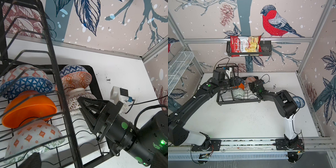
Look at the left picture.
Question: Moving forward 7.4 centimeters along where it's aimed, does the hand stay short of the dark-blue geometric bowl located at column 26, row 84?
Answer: Yep

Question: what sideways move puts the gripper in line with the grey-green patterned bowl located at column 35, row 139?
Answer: Left 10.9 centimeters

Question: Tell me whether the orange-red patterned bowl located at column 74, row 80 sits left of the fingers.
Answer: Yep

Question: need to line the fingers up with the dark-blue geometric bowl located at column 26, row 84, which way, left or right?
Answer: Left

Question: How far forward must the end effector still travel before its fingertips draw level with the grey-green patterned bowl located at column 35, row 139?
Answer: Around 9.3 centimeters

